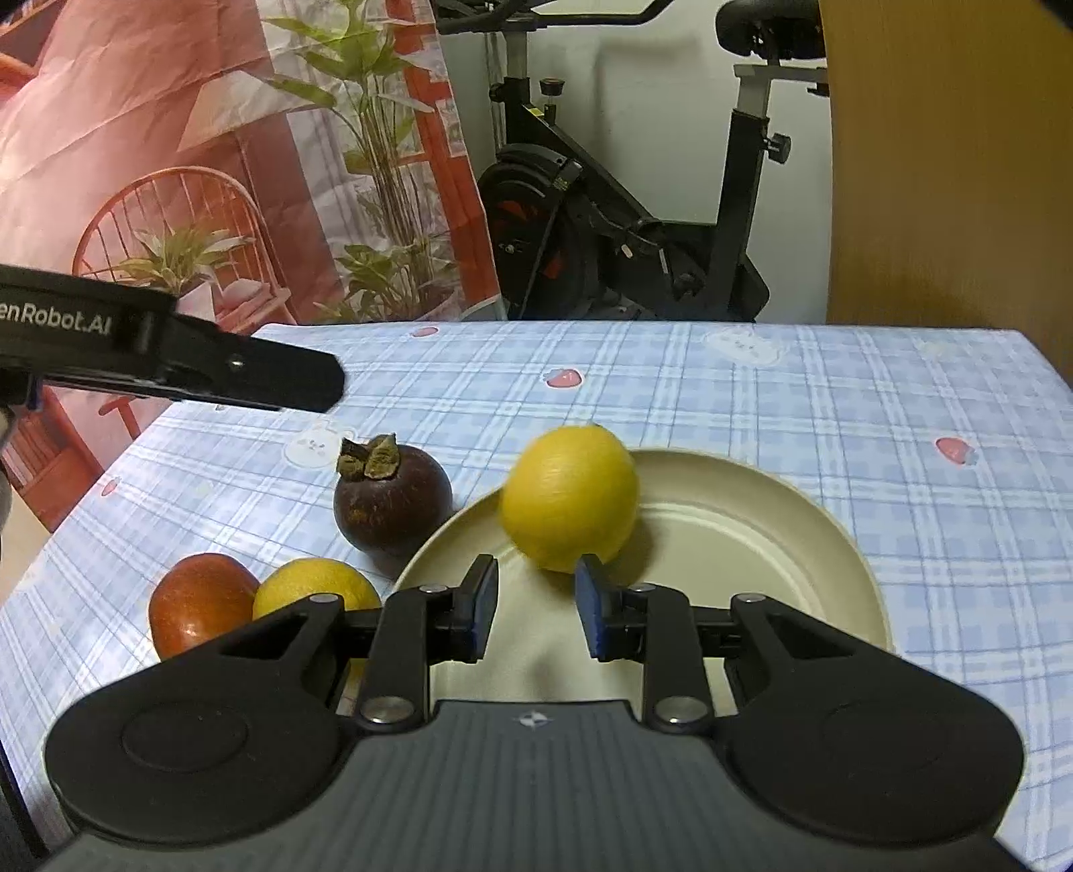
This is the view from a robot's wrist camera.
> Would a coin placed midway between the red fruit at (198, 601) and the blurred yellow lemon be on the right of the blurred yellow lemon in the photo?
no
> Printed on a clear overhead transparency and flipped over, which side of the dark purple mangosteen would the red fruit at (198, 601) show up on, right or left?
right
> Quick one: tapping the dark purple mangosteen to move it nearer the blurred yellow lemon. right or left side, as seen in the image?
left
